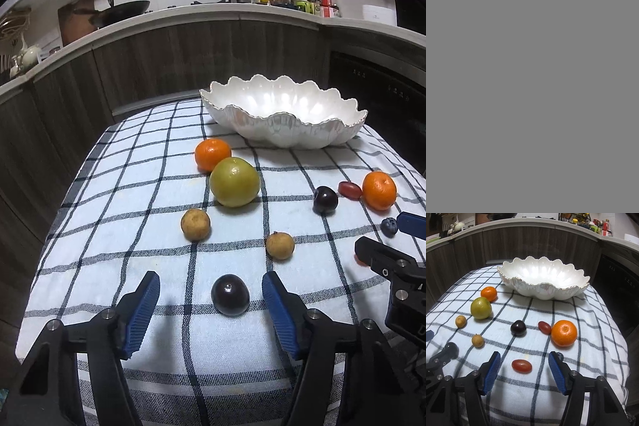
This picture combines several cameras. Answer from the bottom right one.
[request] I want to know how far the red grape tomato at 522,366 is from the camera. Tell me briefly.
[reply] The depth of the red grape tomato at 522,366 is 13.3 centimeters.
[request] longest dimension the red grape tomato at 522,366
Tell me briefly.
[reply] The longest side of the red grape tomato at 522,366 is approximately 3.0 centimeters.
